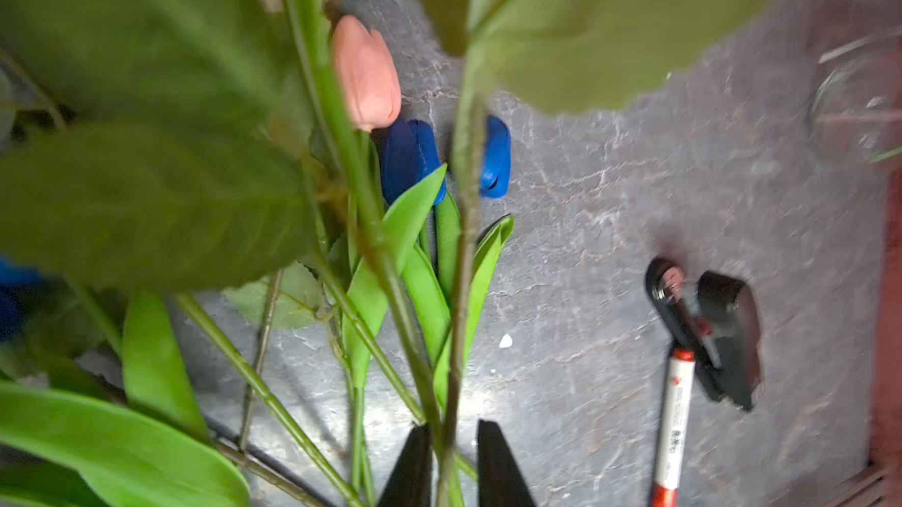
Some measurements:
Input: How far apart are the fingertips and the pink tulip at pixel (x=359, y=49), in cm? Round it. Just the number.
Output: 15
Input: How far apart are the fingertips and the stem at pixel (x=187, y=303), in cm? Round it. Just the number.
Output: 12
